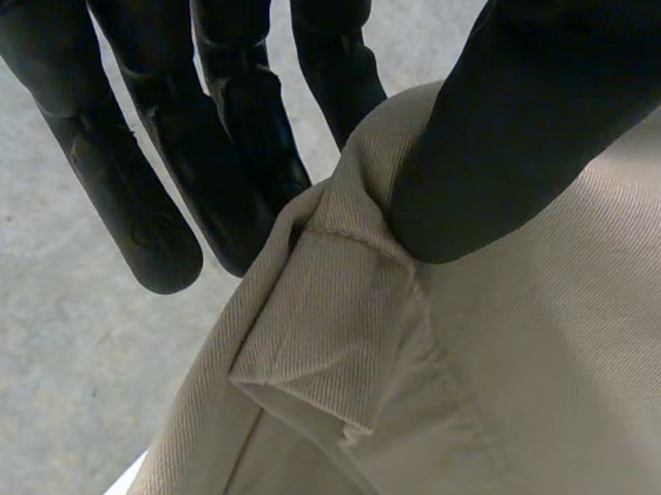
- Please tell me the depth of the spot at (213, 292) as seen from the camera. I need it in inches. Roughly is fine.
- That's 29 inches.
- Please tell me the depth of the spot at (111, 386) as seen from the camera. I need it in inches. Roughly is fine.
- That's 26 inches.
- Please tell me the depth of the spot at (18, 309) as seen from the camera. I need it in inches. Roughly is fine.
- That's 24 inches.
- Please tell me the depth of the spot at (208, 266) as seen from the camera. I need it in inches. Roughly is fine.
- That's 29 inches.
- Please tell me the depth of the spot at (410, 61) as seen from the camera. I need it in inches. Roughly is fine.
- That's 36 inches.
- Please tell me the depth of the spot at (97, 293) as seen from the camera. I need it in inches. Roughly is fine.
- That's 26 inches.
